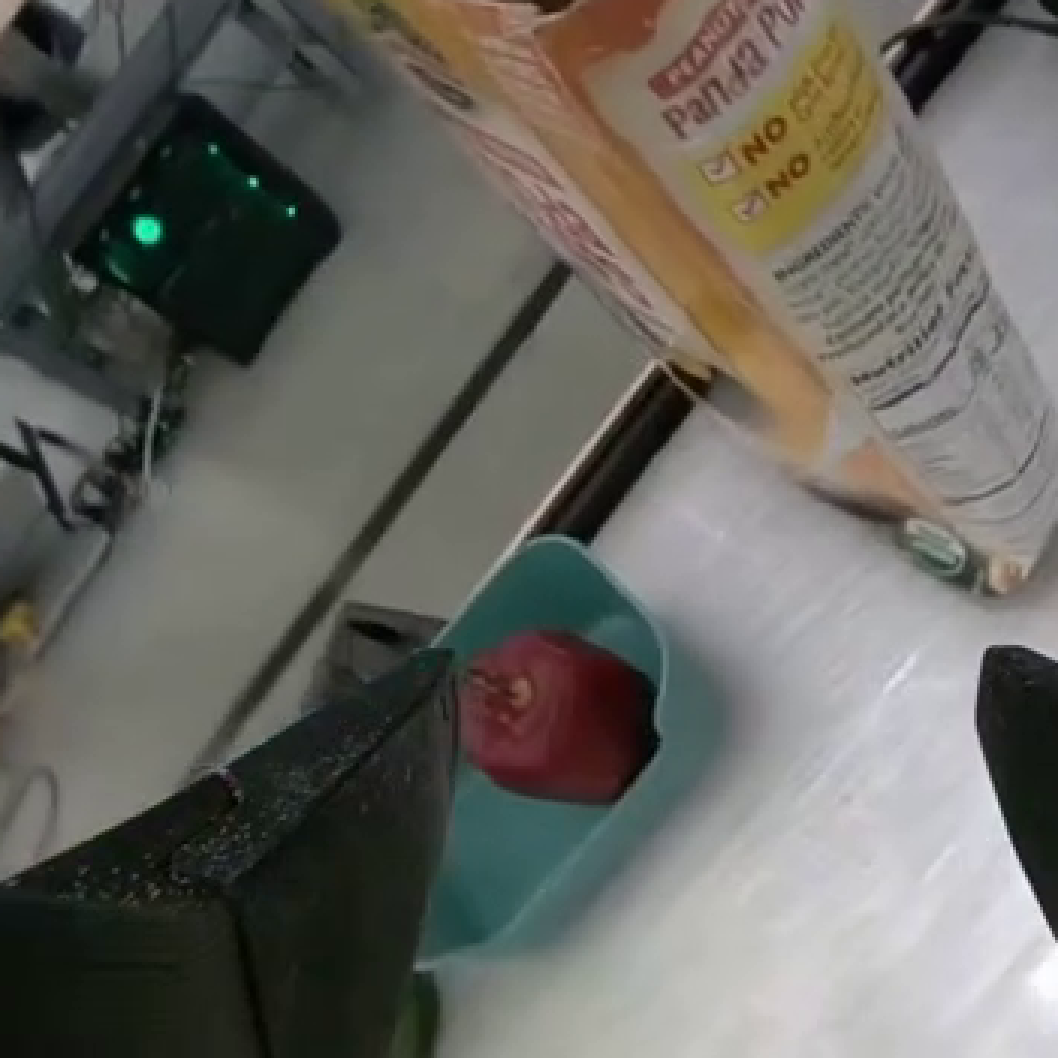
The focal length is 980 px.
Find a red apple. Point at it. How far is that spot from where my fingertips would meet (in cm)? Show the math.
Where the fingertips would meet: at (724, 696), depth ≈ 11.0 cm
Red apple: at (559, 721), depth ≈ 32.5 cm
Ahead = object depth − fingertip depth = 32.5 − 11.0 = 21.5 cm
Right of the fingertips ≈ -3.5 cm
Down from the fingertips ≈ 4.6 cm
Straight-line distance = √(ahead² + right² + down²) = √(21.5² + (-3.5)² + 4.6²) = 22.3 cm
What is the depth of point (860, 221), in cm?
18.9
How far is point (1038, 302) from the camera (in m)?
0.383
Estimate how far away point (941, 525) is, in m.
0.301
